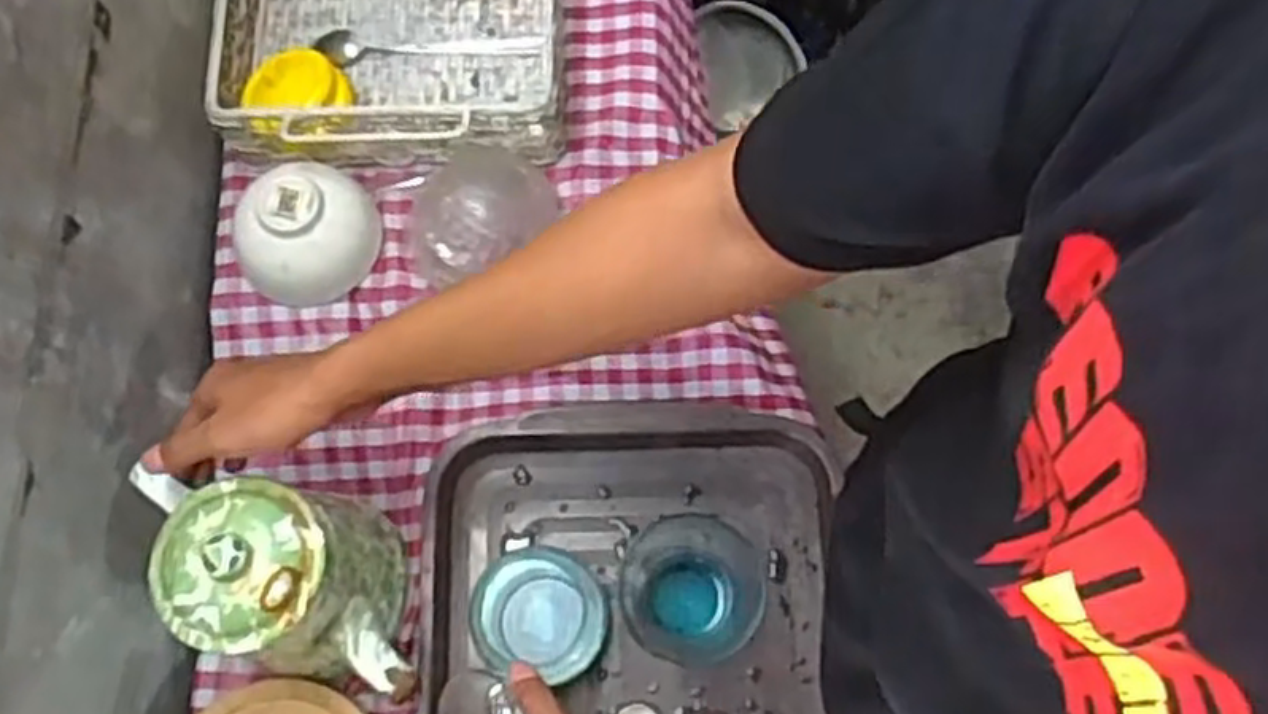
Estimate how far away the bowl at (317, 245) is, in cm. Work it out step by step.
Edges: (232, 236), (383, 236)
Real size ≈ 11.1 cm
Size in the image = 383 - 232 = 151 px
Focal length ≈ 1080 px
Depth = focal length · real size / size in the image = 1080 · 11.1 / 151 = 79.4 cm
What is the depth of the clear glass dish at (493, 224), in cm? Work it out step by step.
Edges: (415, 266), (551, 181)
Real size ≈ 11.8 cm
Size in the image = √((551 - 415)² + (266 - 181)²) = 160 px
Depth = focal length · real size / size in the image = 1080 · 11.8 / 160 = 79.7 cm
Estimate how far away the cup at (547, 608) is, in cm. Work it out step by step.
Edges: (547, 546), (548, 686)
Real size ≈ 9.7 cm
Size in the image = √((548 - 547)² + (686 - 546)²) = 140 px
Depth = focal length · real size / size in the image = 1080 · 9.7 / 140 = 74.8 cm
